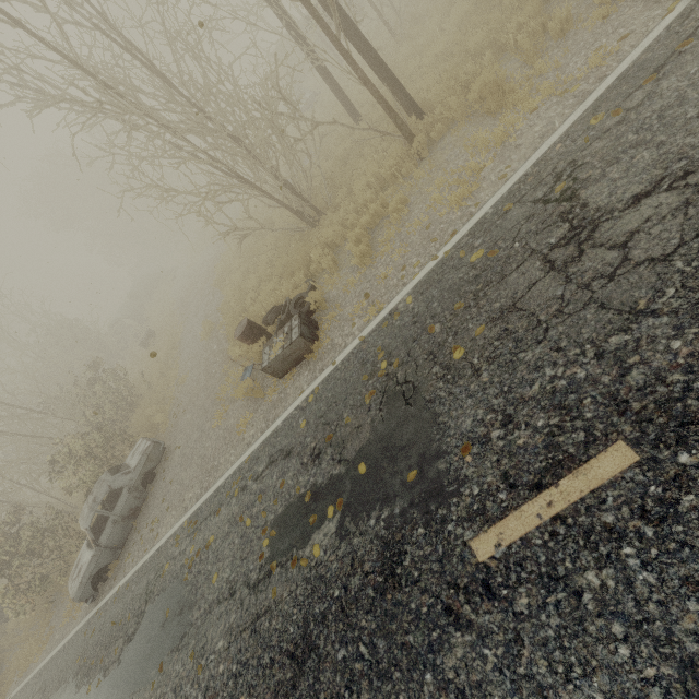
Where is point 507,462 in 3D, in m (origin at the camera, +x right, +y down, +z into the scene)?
(1.44, 1.03, 3.20)

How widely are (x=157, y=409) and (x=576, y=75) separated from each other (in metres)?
15.5

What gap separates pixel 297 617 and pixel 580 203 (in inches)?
227

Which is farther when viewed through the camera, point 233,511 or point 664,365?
point 233,511

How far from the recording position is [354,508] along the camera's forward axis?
4.24 meters

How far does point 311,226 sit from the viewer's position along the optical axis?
392 inches

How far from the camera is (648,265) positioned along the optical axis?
3098 millimetres

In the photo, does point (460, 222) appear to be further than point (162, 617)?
No

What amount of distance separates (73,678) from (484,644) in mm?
10201

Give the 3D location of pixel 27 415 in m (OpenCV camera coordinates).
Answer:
(-12.61, 2.59, 13.70)

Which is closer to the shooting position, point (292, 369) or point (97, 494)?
point (292, 369)

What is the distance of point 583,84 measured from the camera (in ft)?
16.5

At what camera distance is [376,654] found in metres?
3.26

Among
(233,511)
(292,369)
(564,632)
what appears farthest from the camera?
(292,369)

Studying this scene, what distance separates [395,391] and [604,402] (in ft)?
7.64

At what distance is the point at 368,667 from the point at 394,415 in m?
2.48

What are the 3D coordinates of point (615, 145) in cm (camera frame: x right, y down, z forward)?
(301, -231, 396)

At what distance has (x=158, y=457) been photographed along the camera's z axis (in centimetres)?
1060

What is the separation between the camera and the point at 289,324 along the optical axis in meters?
7.34

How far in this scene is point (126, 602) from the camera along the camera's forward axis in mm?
7730

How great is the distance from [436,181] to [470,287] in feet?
9.62

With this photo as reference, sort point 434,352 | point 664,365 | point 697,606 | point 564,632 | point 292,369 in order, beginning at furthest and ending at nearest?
point 292,369, point 434,352, point 664,365, point 564,632, point 697,606

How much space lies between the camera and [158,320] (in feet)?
80.3
